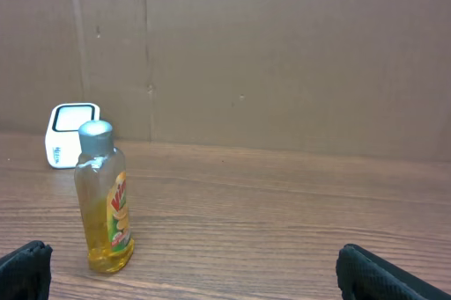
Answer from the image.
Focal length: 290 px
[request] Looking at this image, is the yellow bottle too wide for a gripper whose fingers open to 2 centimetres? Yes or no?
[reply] Yes
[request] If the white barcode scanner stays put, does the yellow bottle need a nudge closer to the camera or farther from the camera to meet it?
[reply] farther
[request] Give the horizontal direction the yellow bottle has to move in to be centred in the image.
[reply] right
